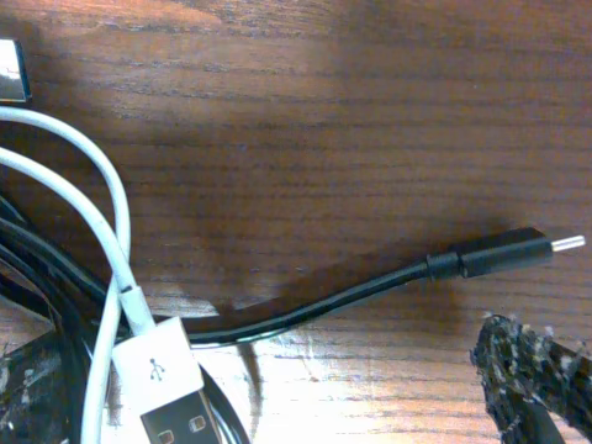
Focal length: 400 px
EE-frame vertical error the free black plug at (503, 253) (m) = up: 0.026
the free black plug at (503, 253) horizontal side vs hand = right
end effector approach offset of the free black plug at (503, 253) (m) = 0.009
